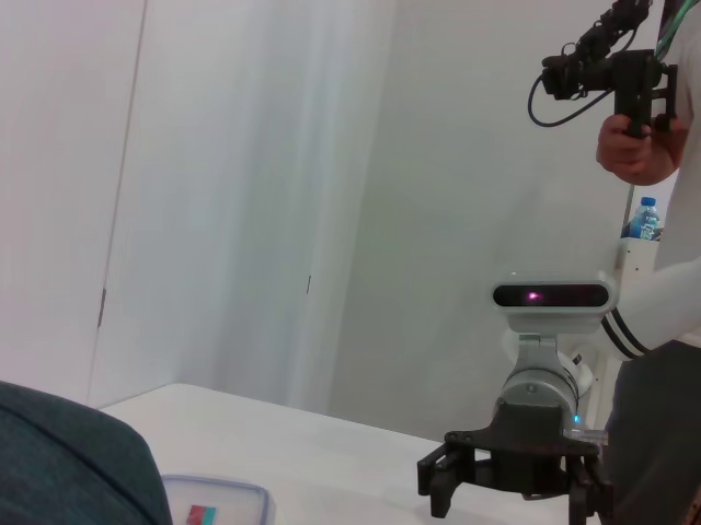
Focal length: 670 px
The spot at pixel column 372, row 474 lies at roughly 0.75 metres from the camera.
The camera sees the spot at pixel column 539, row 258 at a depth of 1.80 metres.
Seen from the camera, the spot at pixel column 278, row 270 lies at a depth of 1.29 metres.
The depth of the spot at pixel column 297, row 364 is 1.51 metres.
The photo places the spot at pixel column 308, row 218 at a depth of 1.40 metres.
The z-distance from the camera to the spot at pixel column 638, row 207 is 1.80 metres.
